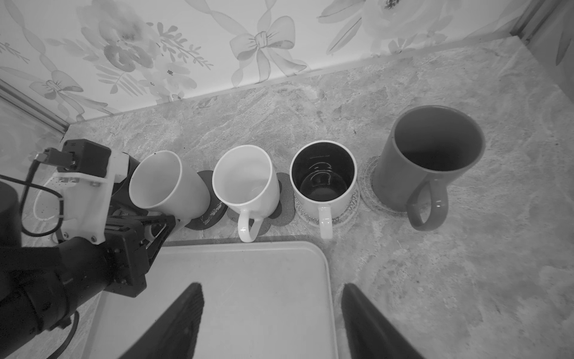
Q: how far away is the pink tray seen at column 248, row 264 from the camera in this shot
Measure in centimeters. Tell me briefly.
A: 32.0 cm, roughly.
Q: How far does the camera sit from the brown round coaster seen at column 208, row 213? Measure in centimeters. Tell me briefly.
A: 36.8 cm.
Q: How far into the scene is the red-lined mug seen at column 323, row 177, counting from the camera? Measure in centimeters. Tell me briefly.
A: Around 32.6 cm.
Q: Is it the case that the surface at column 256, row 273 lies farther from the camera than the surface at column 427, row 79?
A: no
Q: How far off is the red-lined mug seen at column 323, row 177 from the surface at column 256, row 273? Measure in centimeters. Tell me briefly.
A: Roughly 17.5 cm.
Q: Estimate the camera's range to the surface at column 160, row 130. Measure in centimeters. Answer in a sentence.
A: It's 51.2 cm away.
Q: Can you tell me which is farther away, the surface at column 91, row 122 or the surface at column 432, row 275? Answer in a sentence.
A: The surface at column 91, row 122 is deeper.
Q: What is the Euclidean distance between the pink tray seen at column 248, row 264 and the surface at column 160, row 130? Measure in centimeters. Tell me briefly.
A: Roughly 39.4 cm.
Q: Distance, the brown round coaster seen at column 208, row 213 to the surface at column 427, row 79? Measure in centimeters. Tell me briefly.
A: Estimated: 48.1 cm.
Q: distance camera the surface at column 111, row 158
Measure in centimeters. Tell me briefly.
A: Depth: 21.4 cm.
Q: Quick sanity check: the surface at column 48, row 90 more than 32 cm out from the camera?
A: yes
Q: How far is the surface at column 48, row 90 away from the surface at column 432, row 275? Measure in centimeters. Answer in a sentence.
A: I'd say 93.1 cm.
